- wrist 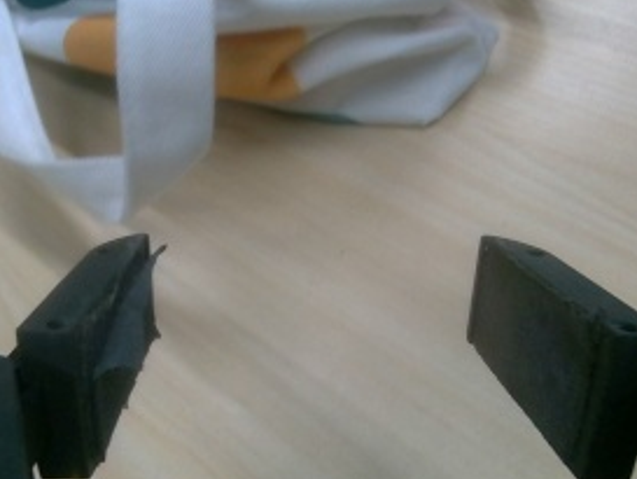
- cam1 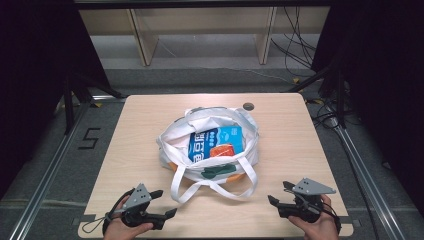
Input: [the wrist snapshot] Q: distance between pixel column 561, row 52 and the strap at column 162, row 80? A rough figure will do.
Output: 22cm
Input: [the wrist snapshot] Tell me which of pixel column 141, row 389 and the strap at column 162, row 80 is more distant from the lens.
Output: pixel column 141, row 389
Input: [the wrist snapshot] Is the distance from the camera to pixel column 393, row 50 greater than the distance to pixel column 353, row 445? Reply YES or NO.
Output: YES
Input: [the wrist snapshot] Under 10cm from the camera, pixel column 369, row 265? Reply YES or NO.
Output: NO
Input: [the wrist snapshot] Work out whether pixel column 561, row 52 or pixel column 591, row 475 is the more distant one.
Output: pixel column 561, row 52
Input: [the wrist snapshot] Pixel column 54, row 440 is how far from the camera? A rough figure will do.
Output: 7cm
